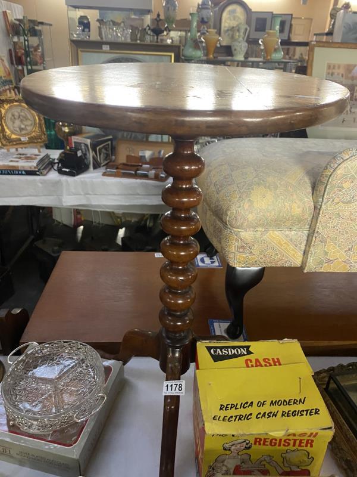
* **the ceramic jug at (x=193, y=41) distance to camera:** 3.4 meters
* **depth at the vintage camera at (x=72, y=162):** 3.0 meters
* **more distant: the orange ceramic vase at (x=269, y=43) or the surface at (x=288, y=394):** the orange ceramic vase at (x=269, y=43)
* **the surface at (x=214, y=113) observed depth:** 1.6 meters
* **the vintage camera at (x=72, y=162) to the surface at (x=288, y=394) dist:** 1.7 meters
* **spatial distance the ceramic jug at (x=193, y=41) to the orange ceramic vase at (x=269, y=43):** 0.4 meters
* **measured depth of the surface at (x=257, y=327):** 2.4 meters
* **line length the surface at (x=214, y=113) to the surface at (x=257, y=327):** 1.1 meters
